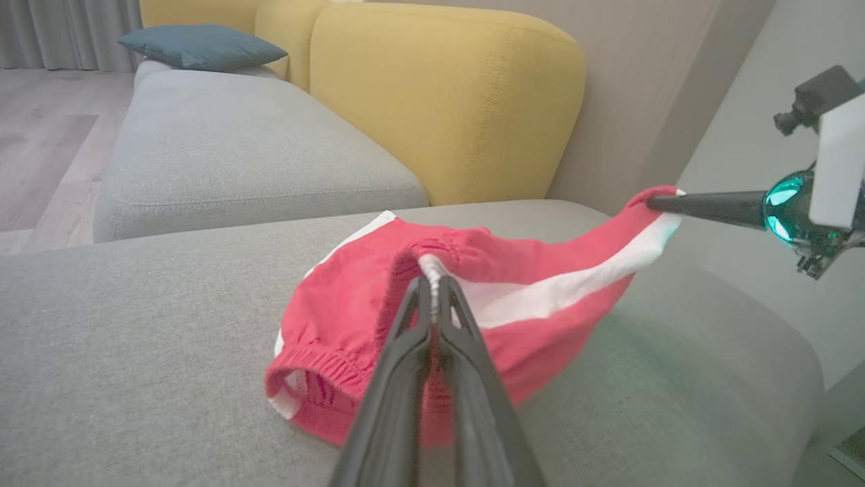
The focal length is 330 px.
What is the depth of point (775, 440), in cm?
27.5
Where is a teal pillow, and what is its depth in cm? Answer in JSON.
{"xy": [208, 48], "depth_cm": 124.1}
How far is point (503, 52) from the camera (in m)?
0.59
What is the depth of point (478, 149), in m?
0.67
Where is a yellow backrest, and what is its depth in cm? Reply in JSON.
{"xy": [455, 82], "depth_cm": 65.6}
